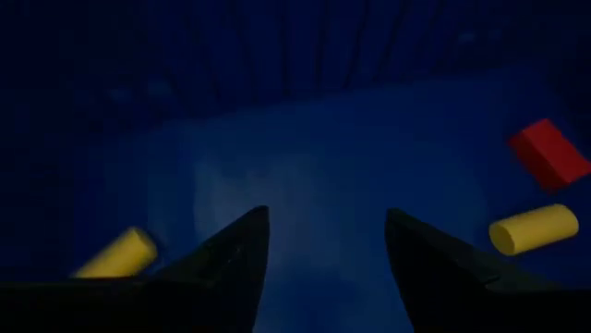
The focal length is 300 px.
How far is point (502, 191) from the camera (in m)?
0.288
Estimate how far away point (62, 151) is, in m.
0.273
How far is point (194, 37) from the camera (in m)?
0.216
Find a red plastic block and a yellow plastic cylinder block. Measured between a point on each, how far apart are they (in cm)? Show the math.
Red plastic block: pixel (549, 153), depth ≈ 27.1 cm
Yellow plastic cylinder block: pixel (535, 228), depth ≈ 24.8 cm
Offset across the image ≈ 7.2 cm
Depth offset = 27.1 - 24.8 = 2.3 cm
Total distance = sqrt(offset across the image^2 + depth offset^2) = sqrt(7.2^2 + 2.3^2) = 7.6 cm
